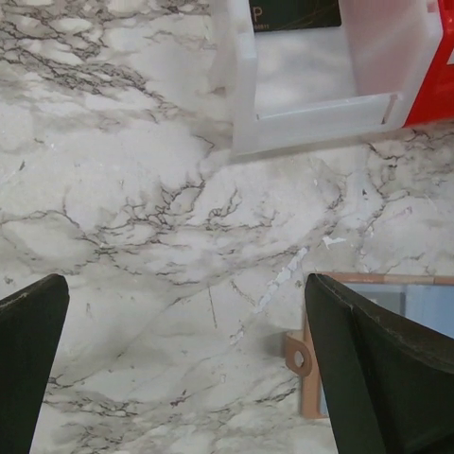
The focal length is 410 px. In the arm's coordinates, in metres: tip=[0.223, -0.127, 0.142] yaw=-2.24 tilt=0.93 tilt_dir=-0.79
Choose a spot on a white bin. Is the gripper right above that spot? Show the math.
White bin: at (323, 84)
Going straight down, the gripper lands at: (166, 269)
Error right in the picture ≈ 0.114 m
Error up in the picture ≈ 0.132 m
Picture right, in the arm's axes = (cos(yaw), sin(yaw)) = (cos(-2.24), sin(-2.24)) = (-0.620, -0.784)
Picture up, in the arm's axes = (-sin(yaw), cos(yaw)) = (0.784, -0.620)
Move = error right * picture right + error up * picture up = 0.114 * (-0.620, -0.784) + 0.132 * (0.784, -0.620) = (0.033, -0.171) m
Target = tip + move = (0.223, -0.127) + (0.033, -0.171) = (0.256, -0.298) m
Length of the move = sqrt(0.033^2 + (-0.171)^2) = 0.174 m
Lined up (within 0.02 m)? 0.174 >= 0.02, so no
